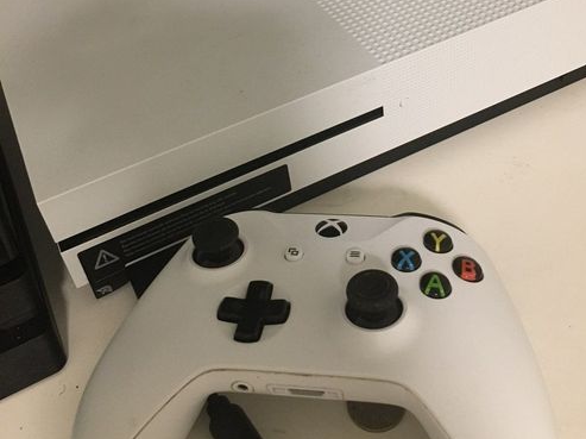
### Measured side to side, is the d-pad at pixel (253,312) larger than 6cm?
no

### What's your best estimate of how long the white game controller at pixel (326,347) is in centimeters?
13.5

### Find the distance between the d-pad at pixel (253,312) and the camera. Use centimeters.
38.9

